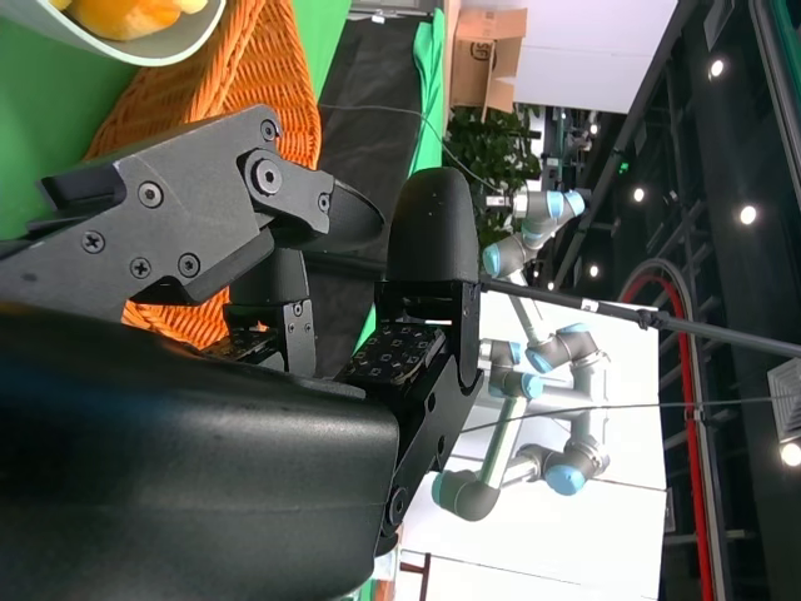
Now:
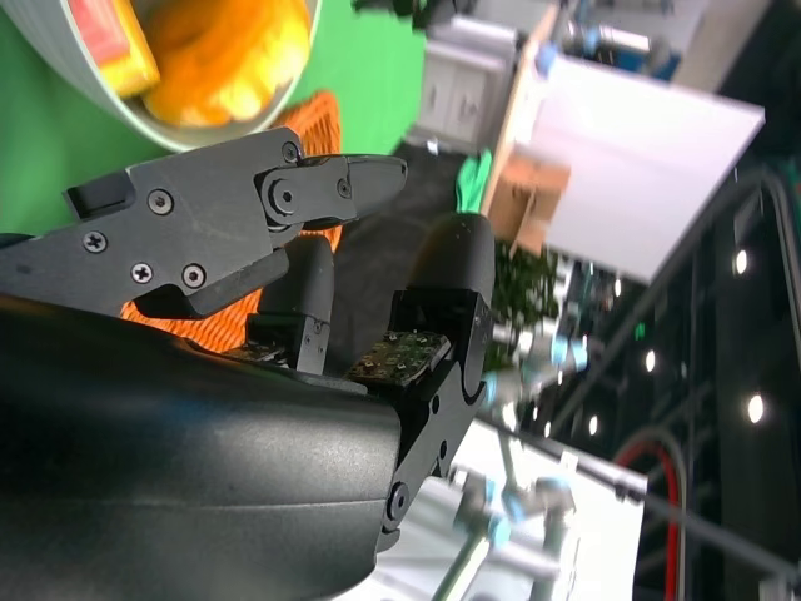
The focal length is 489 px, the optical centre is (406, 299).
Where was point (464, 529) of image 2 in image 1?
[500, 393]
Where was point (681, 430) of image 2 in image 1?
[679, 254]
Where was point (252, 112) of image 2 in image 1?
[202, 0]
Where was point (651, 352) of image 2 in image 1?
[638, 186]
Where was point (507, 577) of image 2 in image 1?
[547, 423]
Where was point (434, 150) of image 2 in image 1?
[382, 22]
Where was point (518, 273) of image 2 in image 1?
[493, 140]
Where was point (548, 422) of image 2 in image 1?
[550, 278]
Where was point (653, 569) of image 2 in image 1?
[673, 381]
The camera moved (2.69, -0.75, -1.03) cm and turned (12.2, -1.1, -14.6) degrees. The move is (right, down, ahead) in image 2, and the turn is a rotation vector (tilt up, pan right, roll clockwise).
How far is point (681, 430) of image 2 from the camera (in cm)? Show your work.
Same point in image 1: (679, 254)
Lens distortion: small
With the camera's turn undone = (679, 254) rotated by (-12.2, 1.1, 14.6) degrees = (686, 431)
Disparity in x = 686 - 681 = 5 px, too small to triangulate
Depth by eye ≈ 452.7 cm
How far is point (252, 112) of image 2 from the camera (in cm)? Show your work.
Same point in image 1: (202, 0)
Lens distortion: small
With the camera's turn undone = (202, 0) rotated by (-12.2, 1.1, 14.6) degrees = (294, 94)
Disparity in x = 294 - 252 = 42 px
Pixels from centre = 294 - 406 = -112 px
Depth = (focal length × move right - pixels from centre × move ahead) / disparity = (489 × 2.69 - (-112) × (-1.03)) / 42 = (1315.41 - 115.36) / 42 = 1200.05 / 42 = 28.6 cm
